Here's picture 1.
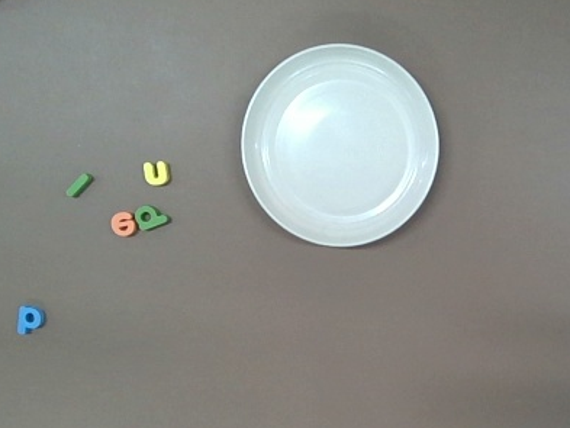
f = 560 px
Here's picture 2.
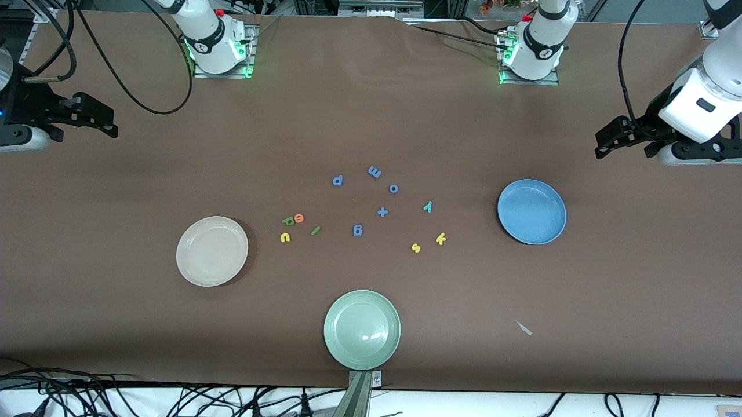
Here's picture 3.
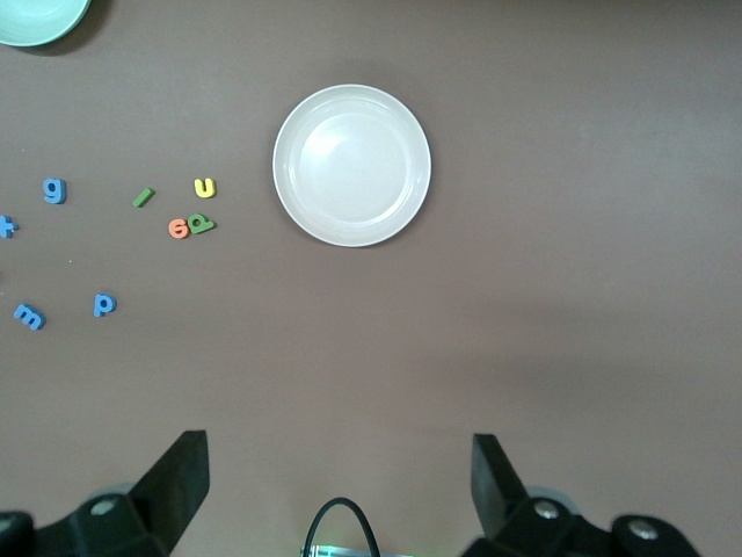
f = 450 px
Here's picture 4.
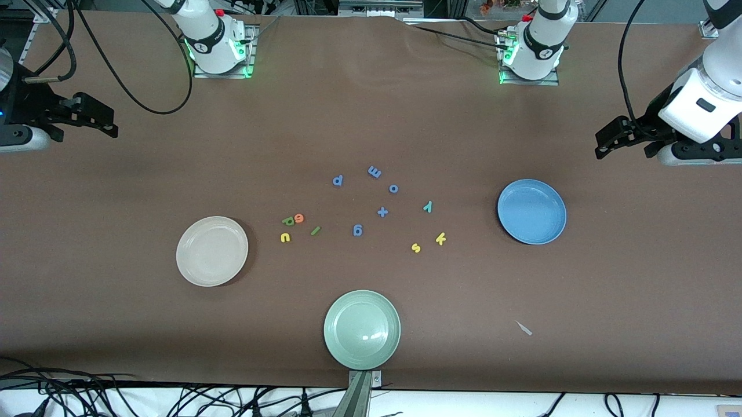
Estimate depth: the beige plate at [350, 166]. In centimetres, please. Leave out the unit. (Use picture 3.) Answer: 58.2
